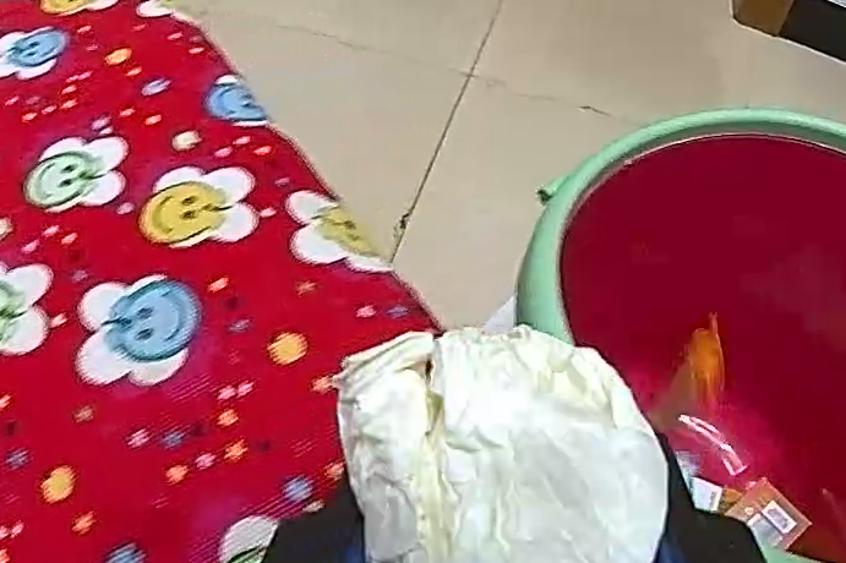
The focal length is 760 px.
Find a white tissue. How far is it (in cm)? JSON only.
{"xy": [508, 475], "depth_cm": 9.4}
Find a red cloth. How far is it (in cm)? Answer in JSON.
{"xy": [74, 409], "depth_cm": 17.3}
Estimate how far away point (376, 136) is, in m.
1.089
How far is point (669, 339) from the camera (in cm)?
47.3
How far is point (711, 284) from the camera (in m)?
0.438
